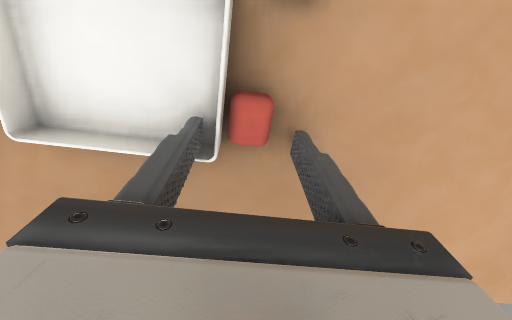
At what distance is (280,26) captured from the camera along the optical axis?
0.18m

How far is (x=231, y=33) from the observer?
0.603 feet

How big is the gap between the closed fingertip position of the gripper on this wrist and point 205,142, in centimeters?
4.3

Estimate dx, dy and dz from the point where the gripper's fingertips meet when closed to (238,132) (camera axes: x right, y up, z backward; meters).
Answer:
(-0.008, 0.002, 0.014)

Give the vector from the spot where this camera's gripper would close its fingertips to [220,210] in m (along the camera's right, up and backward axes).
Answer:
(-0.033, -0.077, -0.054)

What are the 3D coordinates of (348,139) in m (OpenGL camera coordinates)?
(0.090, 0.020, -0.228)

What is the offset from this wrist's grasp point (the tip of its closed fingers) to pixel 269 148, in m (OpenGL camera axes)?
(0.020, -0.009, -0.022)

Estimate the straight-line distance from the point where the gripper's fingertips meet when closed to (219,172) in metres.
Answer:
0.06

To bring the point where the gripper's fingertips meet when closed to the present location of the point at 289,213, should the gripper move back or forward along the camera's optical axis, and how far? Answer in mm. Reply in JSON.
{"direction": "forward", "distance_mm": 60}

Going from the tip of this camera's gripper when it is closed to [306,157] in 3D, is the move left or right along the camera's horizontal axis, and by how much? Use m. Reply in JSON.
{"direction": "right", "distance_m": 0.042}

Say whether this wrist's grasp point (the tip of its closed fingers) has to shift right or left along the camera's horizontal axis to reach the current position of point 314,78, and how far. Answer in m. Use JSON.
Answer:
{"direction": "right", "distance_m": 0.057}

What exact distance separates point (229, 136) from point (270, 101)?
45mm

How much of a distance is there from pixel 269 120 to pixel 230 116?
3.2 cm

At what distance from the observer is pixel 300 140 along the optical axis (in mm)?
186

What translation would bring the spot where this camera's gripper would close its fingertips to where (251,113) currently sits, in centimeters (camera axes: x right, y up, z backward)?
(0.3, 1.6, 2.1)

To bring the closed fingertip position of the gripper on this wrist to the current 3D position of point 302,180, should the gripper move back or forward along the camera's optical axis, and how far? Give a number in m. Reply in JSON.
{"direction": "back", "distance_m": 0.041}

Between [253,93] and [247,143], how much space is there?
0.135 feet

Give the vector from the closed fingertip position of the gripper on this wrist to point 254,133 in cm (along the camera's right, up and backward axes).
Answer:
(0.6, 0.1, 1.3)

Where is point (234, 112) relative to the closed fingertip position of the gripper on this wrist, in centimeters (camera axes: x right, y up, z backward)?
(-1.0, 1.7, 2.1)

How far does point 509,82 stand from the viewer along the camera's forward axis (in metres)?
0.21
